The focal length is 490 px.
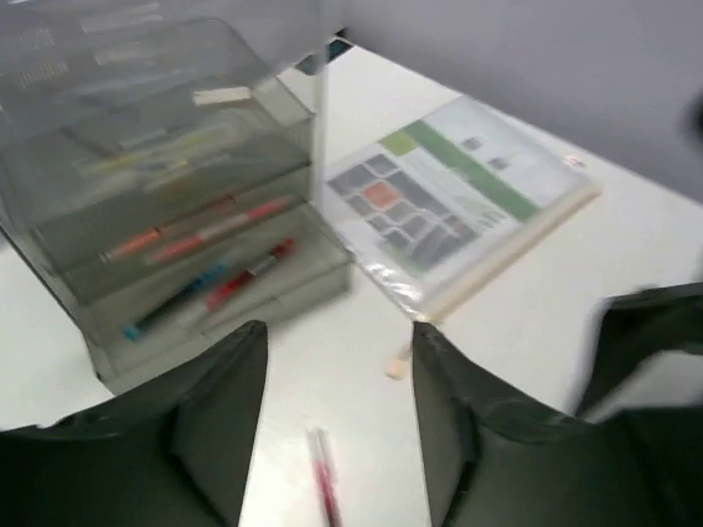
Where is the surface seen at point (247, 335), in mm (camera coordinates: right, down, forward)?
(-27, 19, 129)

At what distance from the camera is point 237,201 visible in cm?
44.3

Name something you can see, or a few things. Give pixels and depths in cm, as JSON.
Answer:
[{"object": "drawer box", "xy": [154, 199], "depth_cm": 38.1}, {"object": "red pen", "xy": [327, 496], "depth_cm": 38.5}]

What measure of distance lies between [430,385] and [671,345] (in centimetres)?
21.0

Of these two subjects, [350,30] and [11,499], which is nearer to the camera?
[11,499]

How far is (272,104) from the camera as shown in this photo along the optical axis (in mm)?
442

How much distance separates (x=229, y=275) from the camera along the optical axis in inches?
19.81

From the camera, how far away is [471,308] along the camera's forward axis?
50.2 cm

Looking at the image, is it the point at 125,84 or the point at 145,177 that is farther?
the point at 125,84

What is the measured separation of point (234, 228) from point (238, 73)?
0.155 m

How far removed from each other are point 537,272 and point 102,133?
457 millimetres

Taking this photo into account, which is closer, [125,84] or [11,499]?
[11,499]

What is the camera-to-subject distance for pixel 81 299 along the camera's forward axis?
401 mm

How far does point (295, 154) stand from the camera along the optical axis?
0.446 metres

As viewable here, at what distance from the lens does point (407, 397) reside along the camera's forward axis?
44.0 centimetres

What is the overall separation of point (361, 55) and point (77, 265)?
22.05 inches

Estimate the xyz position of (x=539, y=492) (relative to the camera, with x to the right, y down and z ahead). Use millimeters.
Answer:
(20, 25, 51)

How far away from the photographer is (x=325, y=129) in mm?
655
